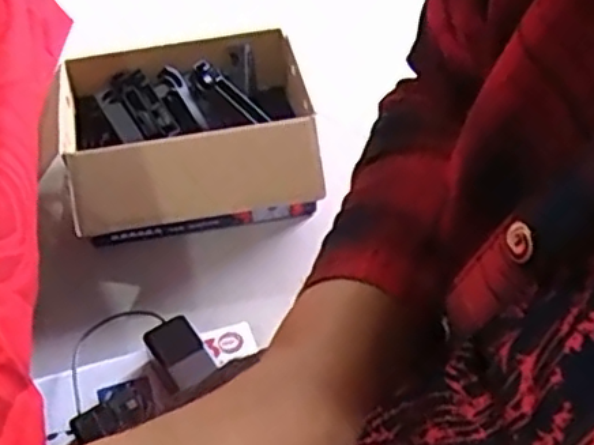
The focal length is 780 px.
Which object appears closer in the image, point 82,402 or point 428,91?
point 428,91

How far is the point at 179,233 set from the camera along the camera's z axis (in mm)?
1165

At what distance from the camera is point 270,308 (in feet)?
3.551

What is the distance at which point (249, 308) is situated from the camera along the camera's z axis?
3.550 ft

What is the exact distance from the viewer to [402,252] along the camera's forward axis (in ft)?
0.996

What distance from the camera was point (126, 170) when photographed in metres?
1.022

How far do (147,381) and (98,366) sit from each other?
6.8cm

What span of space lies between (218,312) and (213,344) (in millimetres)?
182

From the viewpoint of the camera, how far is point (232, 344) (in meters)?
0.895

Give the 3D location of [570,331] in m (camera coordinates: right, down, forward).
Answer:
(0.078, 0.031, 0.233)

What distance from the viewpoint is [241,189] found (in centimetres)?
104.8

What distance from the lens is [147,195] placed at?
3.340 ft

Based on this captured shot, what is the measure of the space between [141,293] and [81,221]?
0.158 metres

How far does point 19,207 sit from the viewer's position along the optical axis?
0.484m

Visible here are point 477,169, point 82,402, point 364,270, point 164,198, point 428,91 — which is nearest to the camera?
point 477,169

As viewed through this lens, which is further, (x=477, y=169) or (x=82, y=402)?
(x=82, y=402)

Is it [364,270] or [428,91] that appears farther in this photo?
[428,91]

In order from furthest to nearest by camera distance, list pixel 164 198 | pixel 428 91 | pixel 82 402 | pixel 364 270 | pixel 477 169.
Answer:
pixel 164 198, pixel 82 402, pixel 428 91, pixel 364 270, pixel 477 169

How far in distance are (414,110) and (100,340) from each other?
608mm

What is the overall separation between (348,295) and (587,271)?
0.085 m

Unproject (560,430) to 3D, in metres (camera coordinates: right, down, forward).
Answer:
(0.075, 0.060, 0.233)

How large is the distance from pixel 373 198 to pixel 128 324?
0.608 meters

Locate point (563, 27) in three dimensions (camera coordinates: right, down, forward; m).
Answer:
(0.070, -0.052, 0.215)
